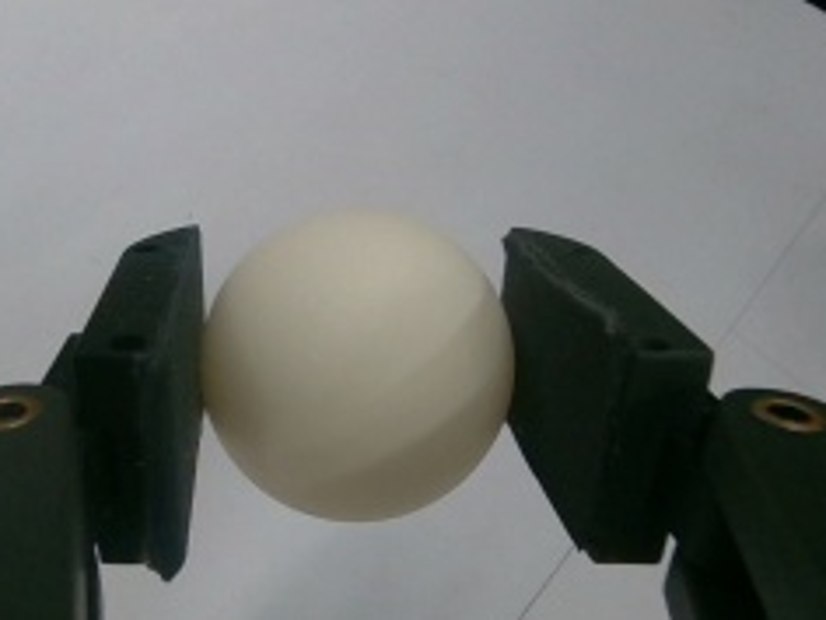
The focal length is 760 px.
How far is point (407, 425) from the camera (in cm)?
9.8
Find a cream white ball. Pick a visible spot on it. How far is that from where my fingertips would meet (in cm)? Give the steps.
Where the fingertips would meet: pixel (337, 323), depth: about 10.8 cm
Cream white ball: pixel (358, 359), depth: about 9.7 cm
Ahead = object depth - fingertip depth = 9.7 - 10.8 = -1.1 cm
Right of the fingertips: about 0.2 cm
Down from the fingertips: about 0.5 cm
Distance = sqrt(ahead^2 + right^2 + down^2) = sqrt((-1.1)^2 + 0.2^2 + 0.5^2) = 1.2 cm
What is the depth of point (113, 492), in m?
0.086
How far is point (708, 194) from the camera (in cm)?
30.8
